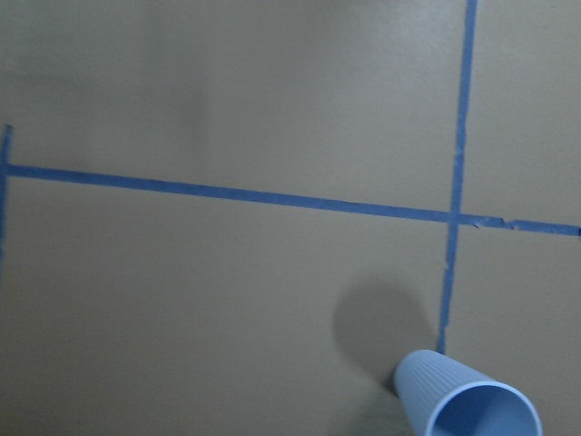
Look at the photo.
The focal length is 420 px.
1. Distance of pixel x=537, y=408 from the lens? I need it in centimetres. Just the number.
40.0
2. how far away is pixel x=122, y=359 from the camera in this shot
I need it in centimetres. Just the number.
37.1
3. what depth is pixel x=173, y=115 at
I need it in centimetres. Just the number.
37.0
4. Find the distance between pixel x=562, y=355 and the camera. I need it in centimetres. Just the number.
40.0
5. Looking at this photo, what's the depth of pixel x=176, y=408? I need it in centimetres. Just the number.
37.5
